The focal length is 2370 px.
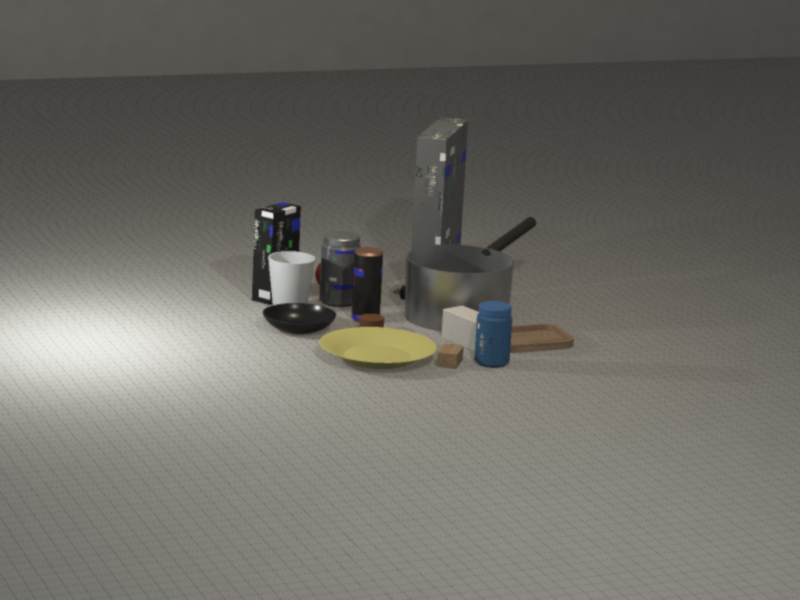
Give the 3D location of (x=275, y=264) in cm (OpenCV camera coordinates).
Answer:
(-22.9, -6.5, 435.4)

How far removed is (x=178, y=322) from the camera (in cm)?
430.9

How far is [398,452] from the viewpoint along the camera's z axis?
3708mm

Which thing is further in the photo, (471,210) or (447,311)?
(471,210)

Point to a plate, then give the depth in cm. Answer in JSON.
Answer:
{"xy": [377, 346], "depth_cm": 421.7}

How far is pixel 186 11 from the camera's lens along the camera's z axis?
21.252 feet

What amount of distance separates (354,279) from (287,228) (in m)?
0.183

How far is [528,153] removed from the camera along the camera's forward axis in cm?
579.8

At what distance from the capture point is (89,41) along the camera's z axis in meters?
6.394

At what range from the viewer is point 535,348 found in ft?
13.938

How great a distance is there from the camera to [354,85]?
650.2 cm

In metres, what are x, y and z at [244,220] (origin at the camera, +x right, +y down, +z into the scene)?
(-0.331, -0.169, 5.036)

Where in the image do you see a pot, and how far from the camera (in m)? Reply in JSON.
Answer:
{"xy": [458, 277], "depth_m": 4.300}

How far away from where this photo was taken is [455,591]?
3196 mm

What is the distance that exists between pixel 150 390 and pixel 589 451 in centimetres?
74.2

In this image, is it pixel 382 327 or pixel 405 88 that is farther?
pixel 405 88

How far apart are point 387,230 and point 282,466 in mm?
1460

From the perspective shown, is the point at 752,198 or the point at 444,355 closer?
the point at 444,355

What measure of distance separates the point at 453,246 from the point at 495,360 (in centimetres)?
41.3
